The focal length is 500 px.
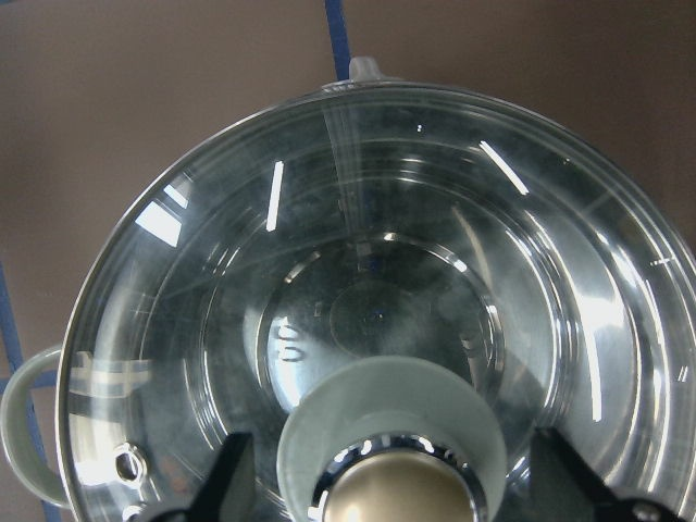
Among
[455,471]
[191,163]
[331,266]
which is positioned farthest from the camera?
[331,266]

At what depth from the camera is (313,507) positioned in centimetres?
12.8

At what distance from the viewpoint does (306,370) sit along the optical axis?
0.279m

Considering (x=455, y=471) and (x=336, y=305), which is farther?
(x=336, y=305)

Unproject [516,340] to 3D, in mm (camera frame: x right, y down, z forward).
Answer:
(86, 44, 267)

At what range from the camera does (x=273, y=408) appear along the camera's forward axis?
0.276 metres

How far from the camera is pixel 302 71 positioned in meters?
0.302

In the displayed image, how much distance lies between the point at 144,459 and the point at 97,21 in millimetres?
255

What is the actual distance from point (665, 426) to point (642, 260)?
0.064 metres

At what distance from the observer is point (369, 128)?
0.193m

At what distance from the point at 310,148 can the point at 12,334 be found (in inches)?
9.94

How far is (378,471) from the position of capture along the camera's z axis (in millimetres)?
127

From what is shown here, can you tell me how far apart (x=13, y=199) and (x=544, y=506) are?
33.4 centimetres

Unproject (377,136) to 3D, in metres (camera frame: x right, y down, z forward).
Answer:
(0.009, -0.047, 0.196)

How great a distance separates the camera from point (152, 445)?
20.8 cm

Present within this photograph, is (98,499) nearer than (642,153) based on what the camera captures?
Yes

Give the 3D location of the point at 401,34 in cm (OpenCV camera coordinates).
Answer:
(2.8, -13.3, 29.9)

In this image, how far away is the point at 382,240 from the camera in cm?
26.9

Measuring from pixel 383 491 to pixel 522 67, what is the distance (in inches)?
10.32

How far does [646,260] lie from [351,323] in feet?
0.485

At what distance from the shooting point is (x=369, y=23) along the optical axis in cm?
29.9

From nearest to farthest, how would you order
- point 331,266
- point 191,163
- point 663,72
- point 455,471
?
point 455,471 < point 191,163 < point 331,266 < point 663,72

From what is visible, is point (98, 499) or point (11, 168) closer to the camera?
point (98, 499)
